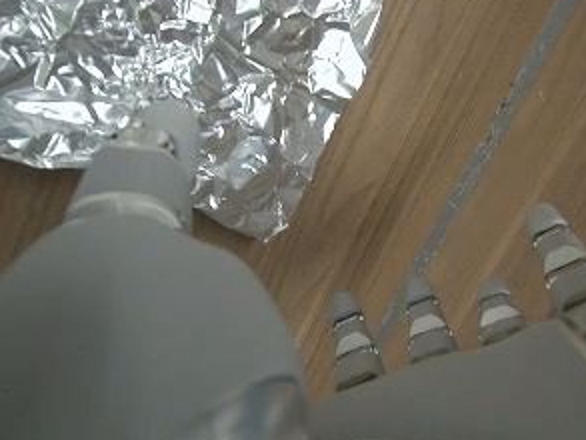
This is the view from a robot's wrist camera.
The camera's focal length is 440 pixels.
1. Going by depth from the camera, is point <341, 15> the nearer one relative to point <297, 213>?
yes
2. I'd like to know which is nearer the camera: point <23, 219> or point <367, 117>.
point <23, 219>
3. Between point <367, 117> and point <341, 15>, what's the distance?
5.6 cm
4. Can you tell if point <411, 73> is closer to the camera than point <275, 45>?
no
